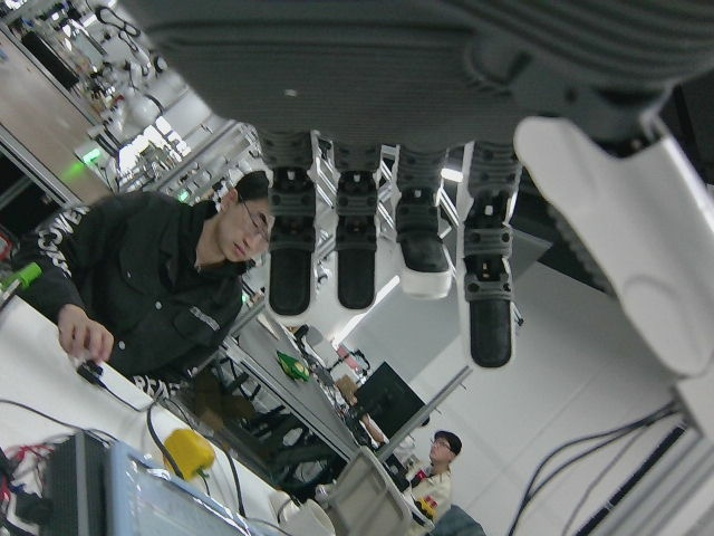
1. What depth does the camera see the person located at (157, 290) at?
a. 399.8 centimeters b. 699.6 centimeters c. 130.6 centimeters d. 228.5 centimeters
c
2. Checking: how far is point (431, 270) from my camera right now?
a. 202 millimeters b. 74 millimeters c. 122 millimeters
a
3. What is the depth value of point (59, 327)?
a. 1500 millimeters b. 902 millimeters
b
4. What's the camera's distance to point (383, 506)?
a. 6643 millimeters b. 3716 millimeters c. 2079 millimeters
c
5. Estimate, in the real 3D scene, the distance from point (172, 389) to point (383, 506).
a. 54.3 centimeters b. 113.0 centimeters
b
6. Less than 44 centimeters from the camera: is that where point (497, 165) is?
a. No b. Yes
b
